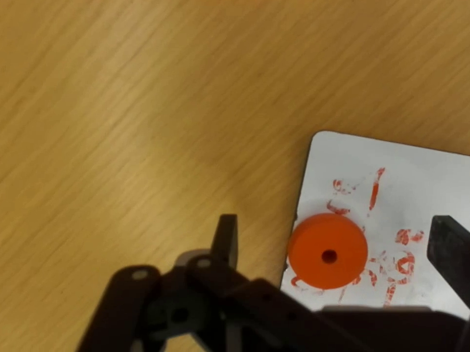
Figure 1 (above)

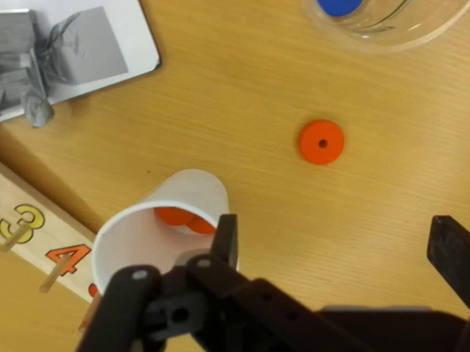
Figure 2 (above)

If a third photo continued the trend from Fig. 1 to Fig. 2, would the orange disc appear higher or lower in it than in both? Higher
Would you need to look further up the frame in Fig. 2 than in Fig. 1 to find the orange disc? Yes
